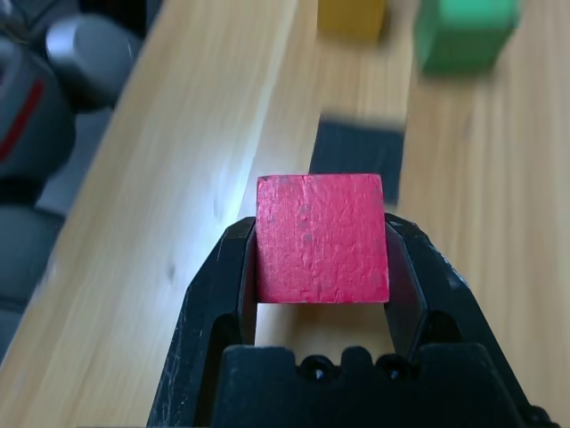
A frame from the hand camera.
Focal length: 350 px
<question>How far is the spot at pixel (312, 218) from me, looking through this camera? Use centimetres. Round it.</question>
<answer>11cm</answer>
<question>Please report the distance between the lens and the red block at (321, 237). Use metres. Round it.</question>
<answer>0.11m</answer>
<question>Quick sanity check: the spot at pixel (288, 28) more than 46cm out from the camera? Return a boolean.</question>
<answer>false</answer>
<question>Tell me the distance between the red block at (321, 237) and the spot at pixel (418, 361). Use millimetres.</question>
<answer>54mm</answer>
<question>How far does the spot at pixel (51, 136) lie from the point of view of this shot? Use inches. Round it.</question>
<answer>14in</answer>
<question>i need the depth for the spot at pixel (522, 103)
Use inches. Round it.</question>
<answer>8in</answer>
